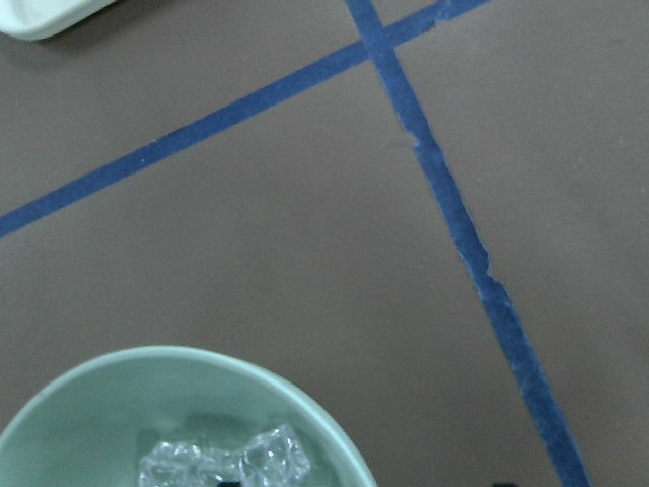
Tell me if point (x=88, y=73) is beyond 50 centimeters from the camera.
no
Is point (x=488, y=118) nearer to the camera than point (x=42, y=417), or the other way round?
point (x=42, y=417)
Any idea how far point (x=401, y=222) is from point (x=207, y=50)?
11.7 centimeters
